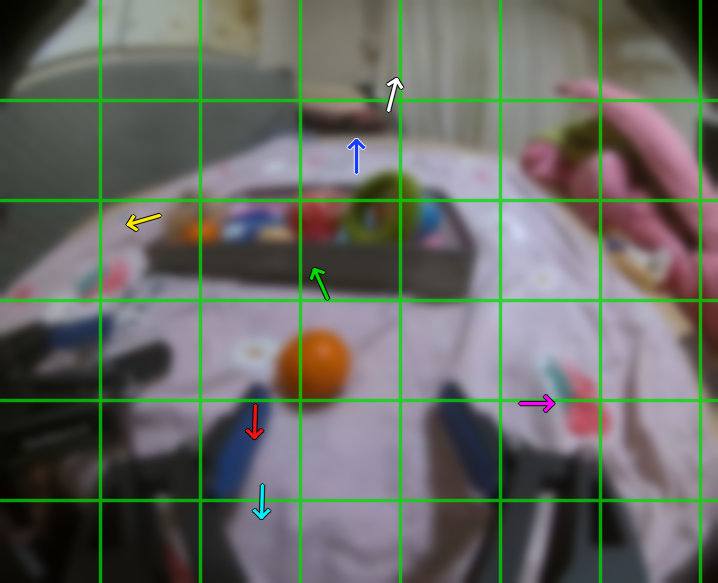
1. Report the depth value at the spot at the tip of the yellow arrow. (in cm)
36.7 cm.
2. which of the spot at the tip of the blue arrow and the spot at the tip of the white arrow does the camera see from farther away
The spot at the tip of the white arrow is further.
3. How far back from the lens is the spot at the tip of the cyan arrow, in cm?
It's about 8.1 cm away.
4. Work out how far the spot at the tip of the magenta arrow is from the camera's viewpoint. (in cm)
I'd say 10.3 cm.
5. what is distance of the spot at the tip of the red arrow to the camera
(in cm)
Close to 9.3 cm.
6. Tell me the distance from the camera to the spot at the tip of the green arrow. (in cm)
That's 19.4 cm.
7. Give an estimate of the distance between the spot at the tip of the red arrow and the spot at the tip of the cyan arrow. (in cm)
It comes to 3.4 cm.
